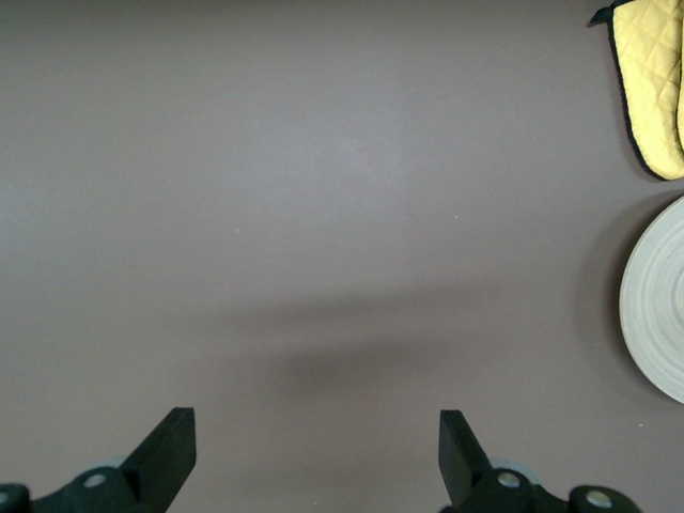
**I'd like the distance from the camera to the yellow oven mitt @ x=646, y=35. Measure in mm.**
497 millimetres

